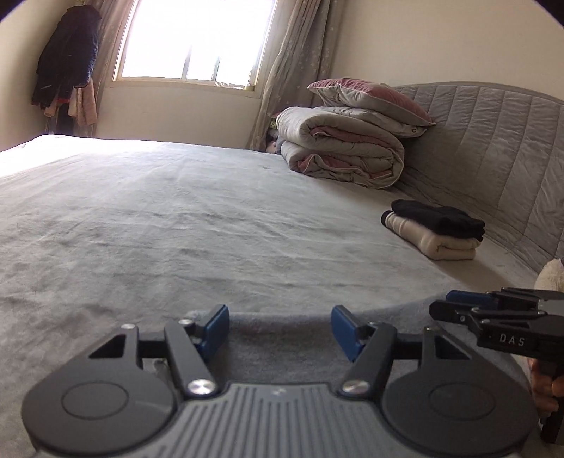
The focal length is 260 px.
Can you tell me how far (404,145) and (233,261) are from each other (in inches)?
47.11

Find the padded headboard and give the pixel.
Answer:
(501,148)

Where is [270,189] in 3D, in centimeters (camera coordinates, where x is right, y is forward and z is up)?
(-1.9, 64.3, 14.4)

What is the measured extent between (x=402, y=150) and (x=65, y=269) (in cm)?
120.6

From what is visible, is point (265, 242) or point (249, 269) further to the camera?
point (265, 242)

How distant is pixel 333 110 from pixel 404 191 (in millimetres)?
525

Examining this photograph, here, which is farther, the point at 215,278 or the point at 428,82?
the point at 428,82

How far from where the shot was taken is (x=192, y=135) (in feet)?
7.09

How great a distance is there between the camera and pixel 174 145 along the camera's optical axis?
1118 mm

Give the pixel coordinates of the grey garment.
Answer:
(282,349)

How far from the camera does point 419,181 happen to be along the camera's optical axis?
1.02 meters

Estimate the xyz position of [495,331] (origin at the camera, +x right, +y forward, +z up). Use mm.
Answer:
(151, 130, -59)

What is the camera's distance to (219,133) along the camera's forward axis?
7.308 ft

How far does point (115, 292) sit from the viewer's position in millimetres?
201

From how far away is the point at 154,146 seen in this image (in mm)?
1027

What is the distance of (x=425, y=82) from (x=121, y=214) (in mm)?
1567

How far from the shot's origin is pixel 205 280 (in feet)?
0.83

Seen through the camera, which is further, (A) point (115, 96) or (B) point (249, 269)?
(A) point (115, 96)

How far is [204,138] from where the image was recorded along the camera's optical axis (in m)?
2.21
